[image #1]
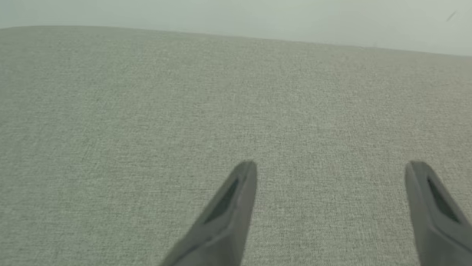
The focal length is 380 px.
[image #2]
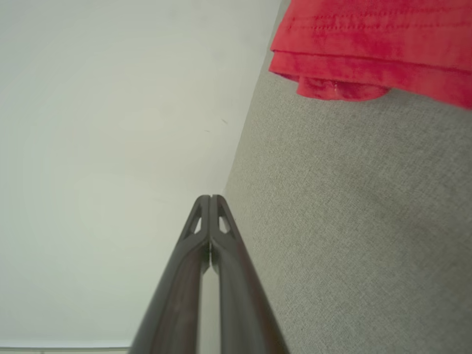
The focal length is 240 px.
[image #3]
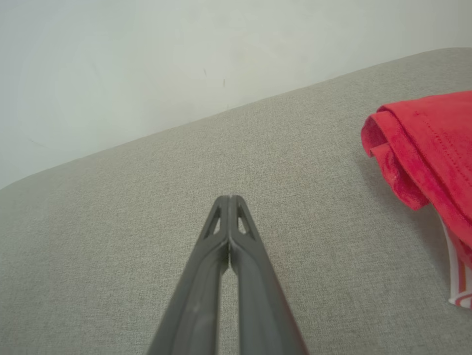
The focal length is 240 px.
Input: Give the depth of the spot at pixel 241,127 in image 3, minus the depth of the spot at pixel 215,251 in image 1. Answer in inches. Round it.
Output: 10in
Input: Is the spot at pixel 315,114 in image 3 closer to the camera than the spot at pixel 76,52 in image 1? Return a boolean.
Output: True
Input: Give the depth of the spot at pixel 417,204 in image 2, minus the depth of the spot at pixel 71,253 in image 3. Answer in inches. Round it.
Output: -5in
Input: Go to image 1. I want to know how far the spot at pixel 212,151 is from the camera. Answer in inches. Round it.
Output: Roughly 11in
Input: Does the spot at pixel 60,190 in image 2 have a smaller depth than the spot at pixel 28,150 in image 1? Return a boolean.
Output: False
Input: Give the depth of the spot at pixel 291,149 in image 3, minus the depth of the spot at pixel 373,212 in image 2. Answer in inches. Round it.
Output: 4in
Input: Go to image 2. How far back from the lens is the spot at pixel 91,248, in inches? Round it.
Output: Roughly 25in
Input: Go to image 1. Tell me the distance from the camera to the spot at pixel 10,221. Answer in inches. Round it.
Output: Roughly 9in
